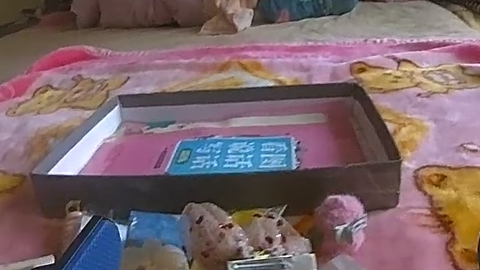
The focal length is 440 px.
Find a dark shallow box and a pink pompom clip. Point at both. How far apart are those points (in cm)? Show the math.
Dark shallow box: at (62, 180), depth ≈ 31.3 cm
Pink pompom clip: at (341, 219), depth ≈ 27.2 cm
Offset in the image plane ≈ 21.7 cm
Depth offset = 31.3 - 27.2 = 4.1 cm
Straight-line distance = √(offset in the image plane² + depth offset²) = √(21.7² + 4.1²) = 22.1 cm
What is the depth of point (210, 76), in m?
0.74
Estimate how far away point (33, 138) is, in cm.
49.8
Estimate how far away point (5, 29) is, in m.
2.40
